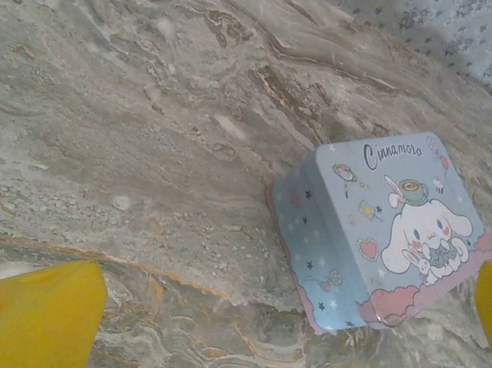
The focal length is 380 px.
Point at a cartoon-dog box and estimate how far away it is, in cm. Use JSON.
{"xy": [385, 228], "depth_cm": 27.3}
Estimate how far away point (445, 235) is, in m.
0.309
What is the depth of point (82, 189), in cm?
24.2
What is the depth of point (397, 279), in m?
0.256
